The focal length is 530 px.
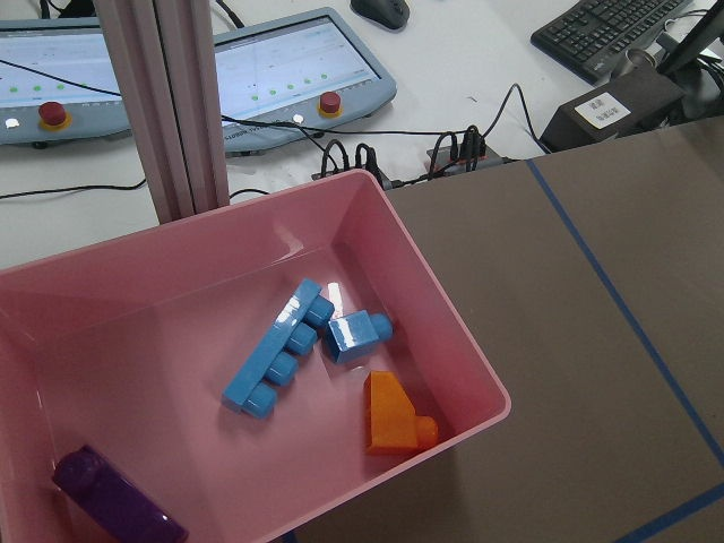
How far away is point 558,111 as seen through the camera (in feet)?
2.553

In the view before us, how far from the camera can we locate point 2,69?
69.9cm

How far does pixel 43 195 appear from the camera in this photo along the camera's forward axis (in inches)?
25.53

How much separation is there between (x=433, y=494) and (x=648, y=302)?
1.060ft

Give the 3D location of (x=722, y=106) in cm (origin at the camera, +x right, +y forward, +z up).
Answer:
(59.1, 85.9, 27.6)

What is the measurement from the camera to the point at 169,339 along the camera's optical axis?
0.466 meters

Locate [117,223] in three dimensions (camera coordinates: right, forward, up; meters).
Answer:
(-0.300, 0.644, 0.063)

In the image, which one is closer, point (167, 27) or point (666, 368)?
point (167, 27)

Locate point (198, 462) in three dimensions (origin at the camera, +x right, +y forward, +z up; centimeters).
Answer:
(-13.1, 42.0, -15.0)

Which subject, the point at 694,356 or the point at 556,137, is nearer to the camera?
the point at 694,356

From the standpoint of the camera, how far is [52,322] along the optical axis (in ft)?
1.424

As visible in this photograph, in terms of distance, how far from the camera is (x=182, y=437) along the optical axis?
0.428 m

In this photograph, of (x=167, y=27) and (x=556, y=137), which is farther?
(x=556, y=137)

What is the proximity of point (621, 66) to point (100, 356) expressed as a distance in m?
0.919

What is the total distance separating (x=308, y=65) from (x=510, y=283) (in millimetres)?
467

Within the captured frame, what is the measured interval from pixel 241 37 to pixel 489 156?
1.361ft

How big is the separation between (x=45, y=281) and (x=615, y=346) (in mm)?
520

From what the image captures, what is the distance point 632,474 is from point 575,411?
71mm

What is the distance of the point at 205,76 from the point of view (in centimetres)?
34.6

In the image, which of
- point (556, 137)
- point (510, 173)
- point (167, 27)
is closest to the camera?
point (167, 27)

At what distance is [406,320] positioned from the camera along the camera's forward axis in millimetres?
484

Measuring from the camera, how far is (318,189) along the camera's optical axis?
1.501ft

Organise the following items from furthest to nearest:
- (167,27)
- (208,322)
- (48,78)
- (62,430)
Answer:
(48,78), (208,322), (62,430), (167,27)
